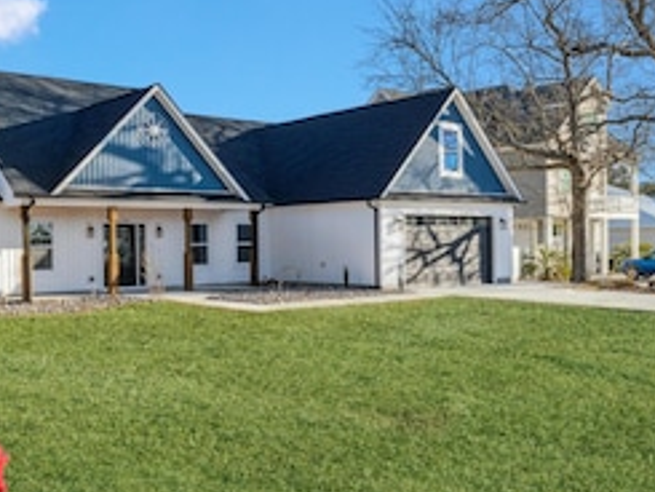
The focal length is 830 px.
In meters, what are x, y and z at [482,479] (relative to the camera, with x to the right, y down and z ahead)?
(1.38, 2.12, 7.64)

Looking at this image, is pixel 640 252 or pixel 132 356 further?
pixel 640 252

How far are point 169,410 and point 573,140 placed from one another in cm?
2368

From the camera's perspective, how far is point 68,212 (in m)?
20.7

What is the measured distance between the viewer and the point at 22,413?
29.5 feet

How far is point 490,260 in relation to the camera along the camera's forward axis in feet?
86.5

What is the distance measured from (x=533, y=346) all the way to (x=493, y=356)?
124 centimetres

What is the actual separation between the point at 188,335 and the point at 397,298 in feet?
24.1

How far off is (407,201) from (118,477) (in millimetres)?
17295

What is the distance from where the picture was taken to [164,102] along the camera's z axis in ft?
70.8

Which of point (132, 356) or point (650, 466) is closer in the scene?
point (650, 466)

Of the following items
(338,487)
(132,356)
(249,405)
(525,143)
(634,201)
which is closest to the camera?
(338,487)

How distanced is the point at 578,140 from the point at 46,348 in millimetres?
22791

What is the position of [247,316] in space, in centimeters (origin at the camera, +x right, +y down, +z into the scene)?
(-157, 136, 1578)

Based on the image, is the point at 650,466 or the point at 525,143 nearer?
the point at 650,466

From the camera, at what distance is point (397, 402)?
10.1 m

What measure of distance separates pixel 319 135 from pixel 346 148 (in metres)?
1.98

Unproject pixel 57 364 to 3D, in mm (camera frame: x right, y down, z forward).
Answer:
(-3844, 1687, 11473)

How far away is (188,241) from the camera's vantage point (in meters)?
22.2

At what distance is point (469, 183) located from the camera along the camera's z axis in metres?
25.6

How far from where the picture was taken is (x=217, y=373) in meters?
11.2

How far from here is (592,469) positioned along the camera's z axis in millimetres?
8042

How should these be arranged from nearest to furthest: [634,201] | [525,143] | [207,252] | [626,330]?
[626,330] < [207,252] < [525,143] < [634,201]
